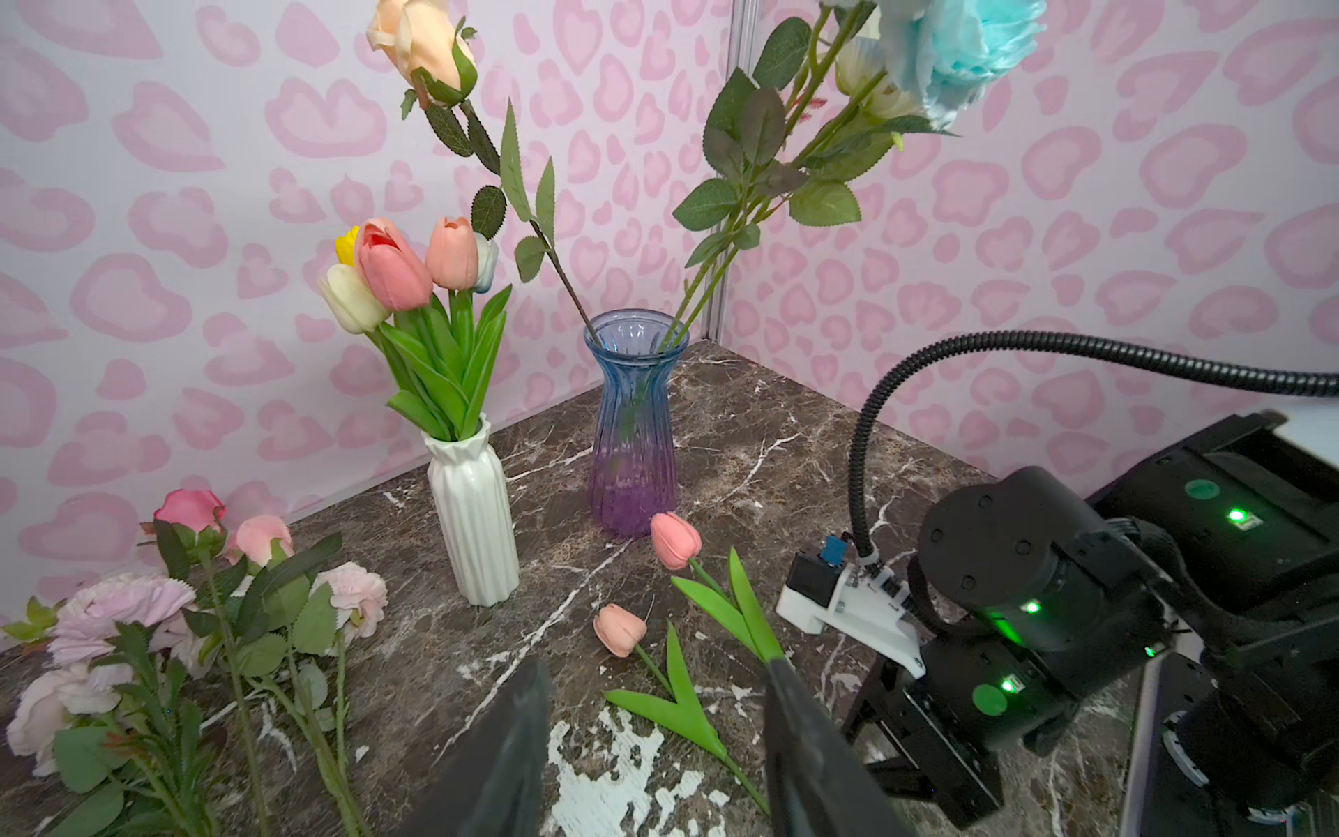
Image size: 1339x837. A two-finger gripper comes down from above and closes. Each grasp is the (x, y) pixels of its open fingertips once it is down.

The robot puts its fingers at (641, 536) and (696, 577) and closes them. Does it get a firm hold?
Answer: No

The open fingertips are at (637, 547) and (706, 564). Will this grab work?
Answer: Yes

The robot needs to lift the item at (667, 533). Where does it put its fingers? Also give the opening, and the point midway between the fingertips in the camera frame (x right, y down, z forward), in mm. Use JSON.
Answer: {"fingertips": [[628, 551], [718, 550]], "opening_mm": 88, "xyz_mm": [19, 123, 460]}

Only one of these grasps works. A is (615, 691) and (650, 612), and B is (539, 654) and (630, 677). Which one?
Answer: A

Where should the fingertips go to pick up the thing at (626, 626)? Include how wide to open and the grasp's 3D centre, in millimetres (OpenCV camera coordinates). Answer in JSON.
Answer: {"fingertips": [[577, 626], [663, 653]], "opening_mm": 83, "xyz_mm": [-32, 191, 429]}

